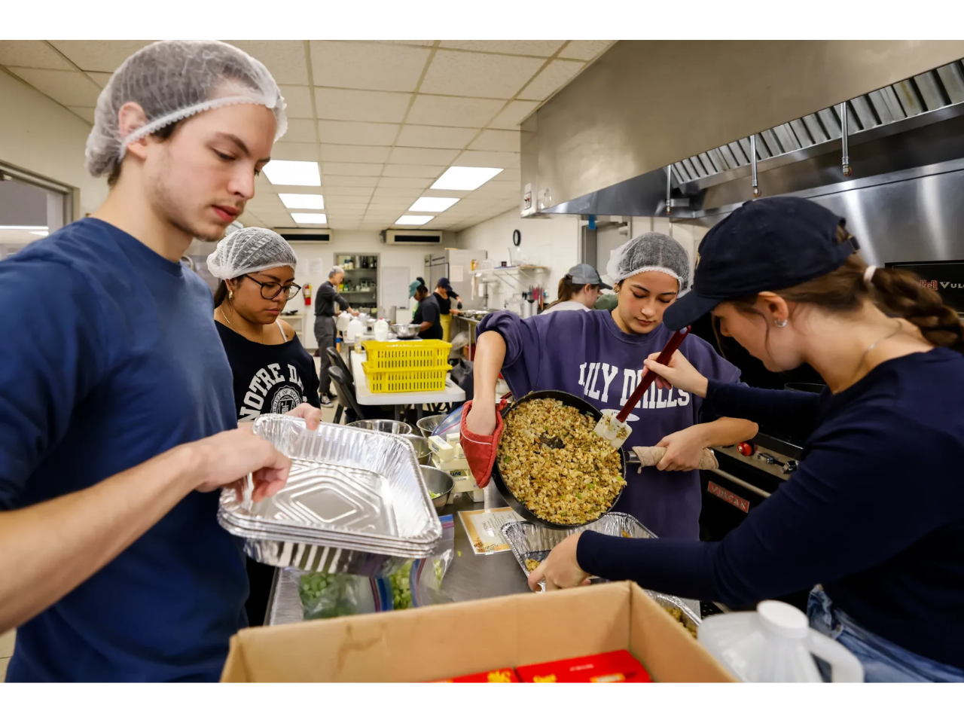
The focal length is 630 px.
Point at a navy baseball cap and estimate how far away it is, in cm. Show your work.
Pixel: (761, 254)
Edges: (663, 313), (840, 217)
Size in the image = √((840 − 663)² + (313 − 217)²) = 201 px
Real size ≈ 24.2 cm
Distance from the camera = focal length × real size / size in the image = 630 × 24.2 / 201 = 75.9 cm
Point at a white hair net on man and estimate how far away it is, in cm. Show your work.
Pixel: (176, 93)
Edges: (93, 120), (263, 65)
Size in the image = √((263 − 93)² + (120 − 65)²) = 179 px
Real size ≈ 22.2 cm
Distance from the camera = focal length × real size / size in the image = 630 × 22.2 / 179 = 78.1 cm
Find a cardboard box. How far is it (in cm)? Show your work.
Pixel: (475, 644)
Edges: (229, 656), (687, 633)
Size in the image = √((687 − 229)² + (656 − 633)²) = 459 px
Real size ≈ 47.9 cm
Distance from the camera = focal length × real size / size in the image = 630 × 47.9 / 459 = 65.7 cm
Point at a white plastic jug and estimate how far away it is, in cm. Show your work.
Pixel: (775, 646)
Edges: (700, 629), (861, 665)
Size in the image = √((861 − 700)² + (665 − 629)²) = 165 px
Real size ≈ 15.1 cm
Distance from the camera = focal length × real size / size in the image = 630 × 15.1 / 165 = 57.7 cm
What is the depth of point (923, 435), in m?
0.647
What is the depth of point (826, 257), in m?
0.742
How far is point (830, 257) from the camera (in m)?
0.743
